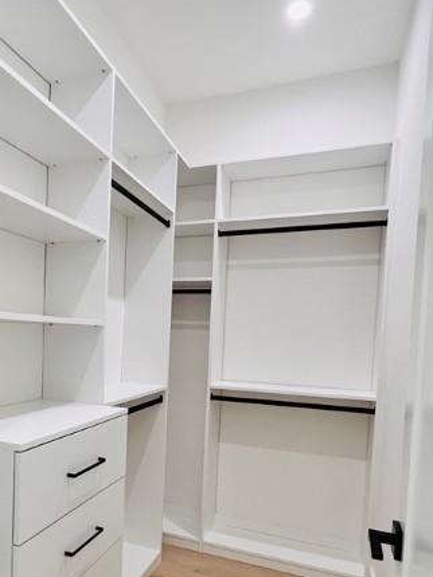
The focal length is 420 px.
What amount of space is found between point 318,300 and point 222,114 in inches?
53.5

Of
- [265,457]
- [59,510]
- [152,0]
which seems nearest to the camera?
[59,510]

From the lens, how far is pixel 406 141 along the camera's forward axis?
7.38 ft

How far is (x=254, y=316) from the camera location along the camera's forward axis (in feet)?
9.18

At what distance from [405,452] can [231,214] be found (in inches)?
85.9

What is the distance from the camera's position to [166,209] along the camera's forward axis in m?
2.41

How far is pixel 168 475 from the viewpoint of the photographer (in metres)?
2.76

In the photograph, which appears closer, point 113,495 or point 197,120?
point 113,495

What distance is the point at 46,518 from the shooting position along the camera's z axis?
1.07 m

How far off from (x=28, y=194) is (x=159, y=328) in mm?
1034

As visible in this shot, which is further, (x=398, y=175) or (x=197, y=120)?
(x=197, y=120)

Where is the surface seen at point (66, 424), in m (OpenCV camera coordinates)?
(-0.49, 0.44, 1.25)

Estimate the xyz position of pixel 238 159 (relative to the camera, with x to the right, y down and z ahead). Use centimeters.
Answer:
(11, -77, 283)

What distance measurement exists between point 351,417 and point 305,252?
104 cm

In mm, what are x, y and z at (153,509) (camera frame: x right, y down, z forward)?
(-367, 1310, 2281)

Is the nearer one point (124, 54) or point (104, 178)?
point (104, 178)

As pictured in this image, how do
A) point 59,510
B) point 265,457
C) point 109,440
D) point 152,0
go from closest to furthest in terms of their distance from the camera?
point 59,510, point 109,440, point 152,0, point 265,457

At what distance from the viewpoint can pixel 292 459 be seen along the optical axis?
2.62 m

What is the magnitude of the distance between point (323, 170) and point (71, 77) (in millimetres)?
1598

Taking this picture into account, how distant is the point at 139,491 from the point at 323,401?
1231 millimetres

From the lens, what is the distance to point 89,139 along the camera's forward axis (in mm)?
1577

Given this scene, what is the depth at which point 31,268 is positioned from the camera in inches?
65.7

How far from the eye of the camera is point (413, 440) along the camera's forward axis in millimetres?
857
